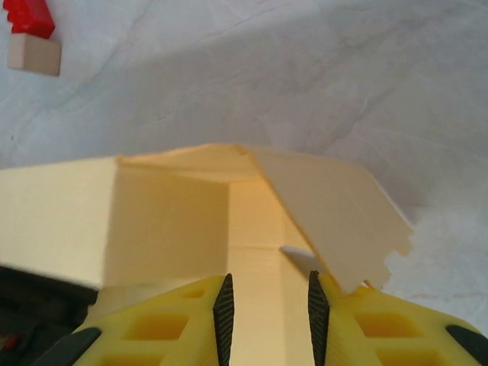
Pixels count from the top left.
### Scanning the image from left to right, would you reach the small wooden cube at <32, 53> after or before the gripper?
before

### If the goal is to get the red block at <29, 14> nearer the photo's vertical midline, should I tap its left or right side?
left

